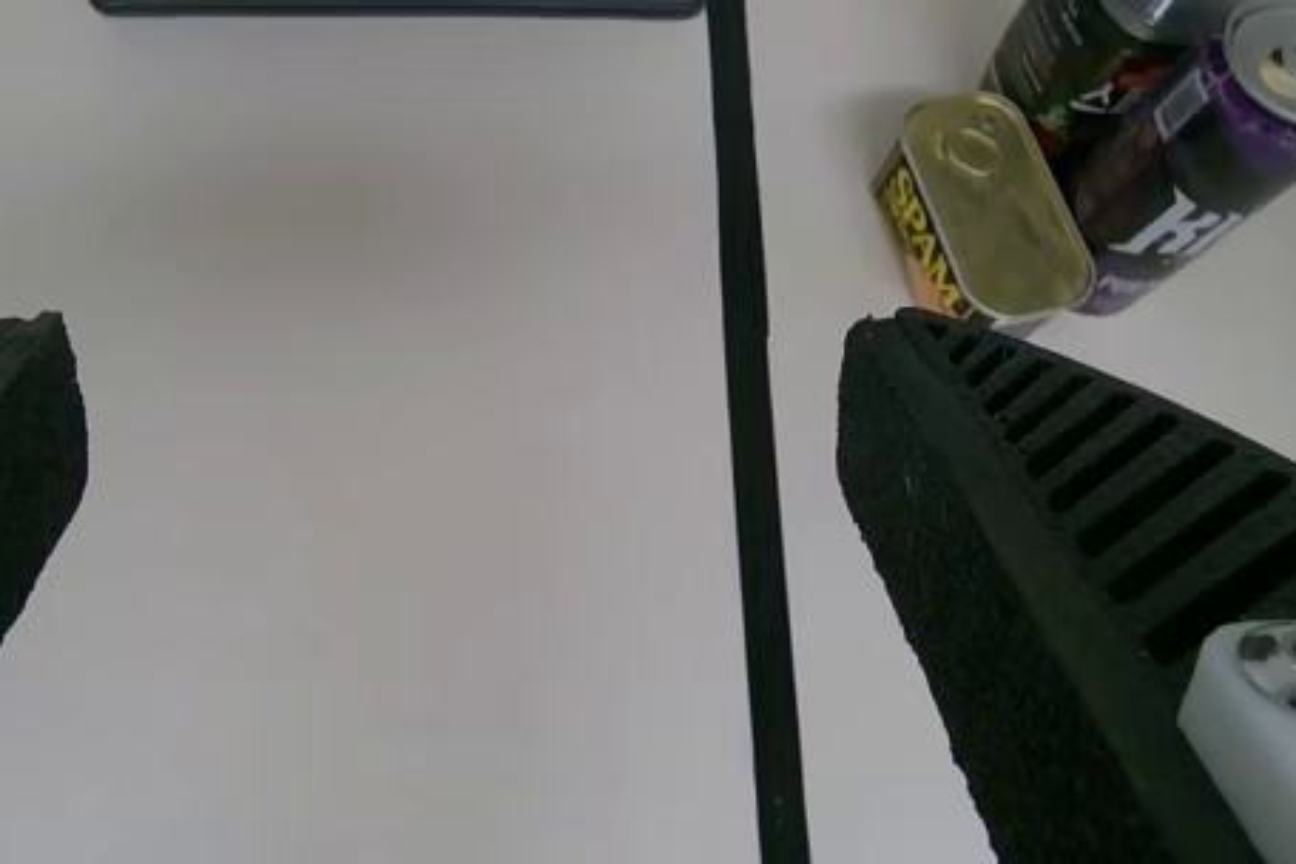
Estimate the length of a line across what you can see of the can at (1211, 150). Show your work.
Physical span ≈ 5.4 cm
Opposite edges: (1161, 83), (1255, 208)
Span in pixels = √((1255 - 1161)² + (208 - 83)²) = 156 px
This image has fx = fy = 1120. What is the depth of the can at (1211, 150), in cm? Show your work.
Distance = focal length · physical span / span in pixels = 1120 · 5.4 / 156 = 38.8 cm
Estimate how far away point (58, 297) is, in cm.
46.2
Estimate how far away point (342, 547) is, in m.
0.42
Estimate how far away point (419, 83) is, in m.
0.52
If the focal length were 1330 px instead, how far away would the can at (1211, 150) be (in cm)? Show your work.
Distance = focal length · physical span / span in pixels = 1330 · 5.4 / 156 = 46.0 cm
